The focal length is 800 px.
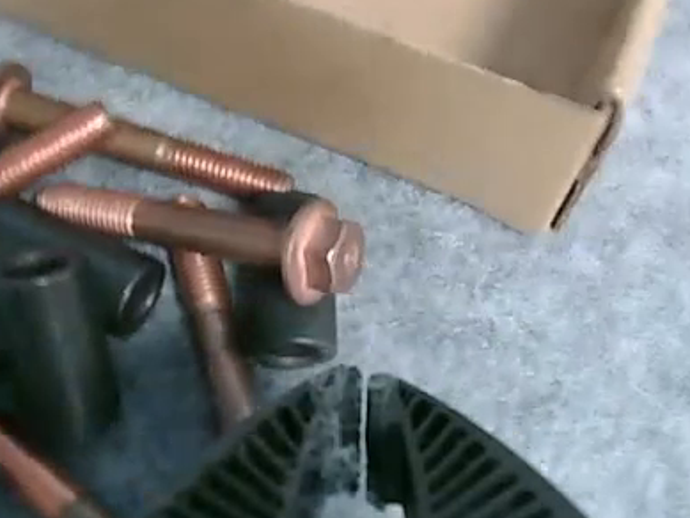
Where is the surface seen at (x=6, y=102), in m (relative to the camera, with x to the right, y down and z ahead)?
(-0.072, -0.034, 0.179)

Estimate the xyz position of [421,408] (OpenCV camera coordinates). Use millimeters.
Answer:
(11, 22, 116)

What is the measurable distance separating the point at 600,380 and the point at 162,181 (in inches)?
4.26

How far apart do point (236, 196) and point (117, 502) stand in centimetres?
6.8

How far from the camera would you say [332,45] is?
6.07 inches

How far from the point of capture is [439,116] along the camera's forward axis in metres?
0.158

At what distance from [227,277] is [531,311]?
67 mm

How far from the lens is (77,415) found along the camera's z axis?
15.1 cm

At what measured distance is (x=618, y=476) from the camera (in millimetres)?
164

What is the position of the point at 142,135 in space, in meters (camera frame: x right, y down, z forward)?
(-0.044, -0.027, 0.180)

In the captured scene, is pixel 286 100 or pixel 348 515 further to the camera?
pixel 286 100

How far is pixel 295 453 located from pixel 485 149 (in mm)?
80

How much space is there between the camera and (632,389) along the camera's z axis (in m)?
0.172

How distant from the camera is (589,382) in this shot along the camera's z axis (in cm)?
17.2

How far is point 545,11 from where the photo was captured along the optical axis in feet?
0.681

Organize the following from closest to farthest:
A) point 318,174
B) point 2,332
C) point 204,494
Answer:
point 204,494, point 2,332, point 318,174

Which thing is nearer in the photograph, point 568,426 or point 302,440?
point 302,440

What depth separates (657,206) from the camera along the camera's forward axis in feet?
0.620

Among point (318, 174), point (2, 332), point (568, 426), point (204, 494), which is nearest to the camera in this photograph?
point (204, 494)

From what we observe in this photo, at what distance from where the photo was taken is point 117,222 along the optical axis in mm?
169

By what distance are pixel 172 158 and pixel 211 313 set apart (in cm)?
3.8

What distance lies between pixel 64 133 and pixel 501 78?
91 millimetres

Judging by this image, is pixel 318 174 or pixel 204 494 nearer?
pixel 204 494
